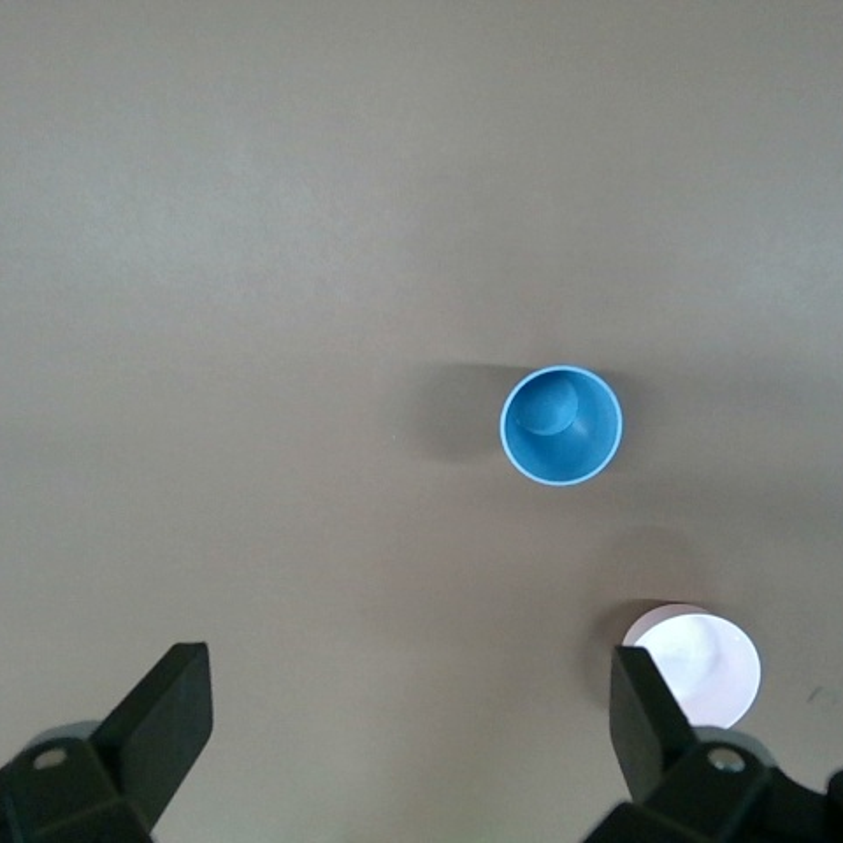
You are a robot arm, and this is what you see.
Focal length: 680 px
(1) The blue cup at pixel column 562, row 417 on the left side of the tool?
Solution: No.
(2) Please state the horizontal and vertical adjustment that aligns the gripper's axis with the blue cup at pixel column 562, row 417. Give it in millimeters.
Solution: Right 102mm / up 36mm.
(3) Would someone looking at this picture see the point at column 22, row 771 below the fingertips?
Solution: Yes.
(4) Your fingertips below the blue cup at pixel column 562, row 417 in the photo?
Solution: Yes.
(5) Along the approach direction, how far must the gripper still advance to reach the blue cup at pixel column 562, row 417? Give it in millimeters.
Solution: 413mm.
